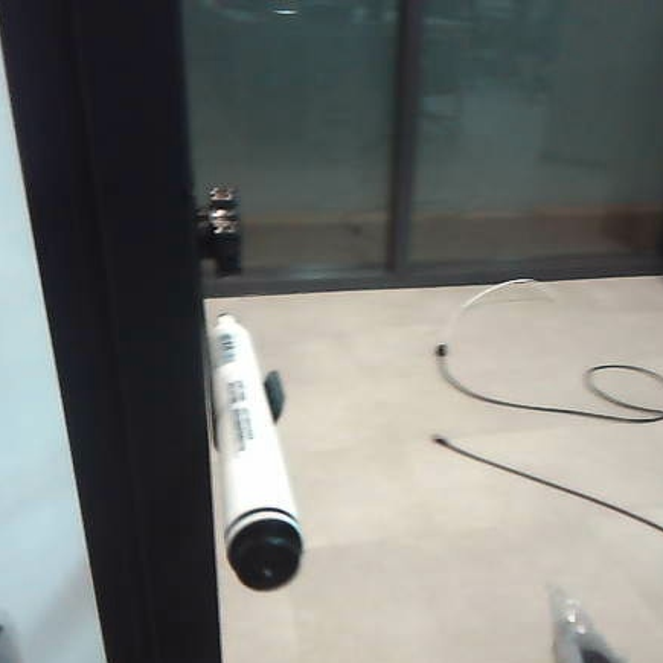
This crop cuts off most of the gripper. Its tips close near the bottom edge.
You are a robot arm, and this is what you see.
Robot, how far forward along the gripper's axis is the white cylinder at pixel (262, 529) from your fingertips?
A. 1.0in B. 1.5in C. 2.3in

B. 1.5in

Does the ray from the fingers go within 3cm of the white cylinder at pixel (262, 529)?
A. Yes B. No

A. Yes

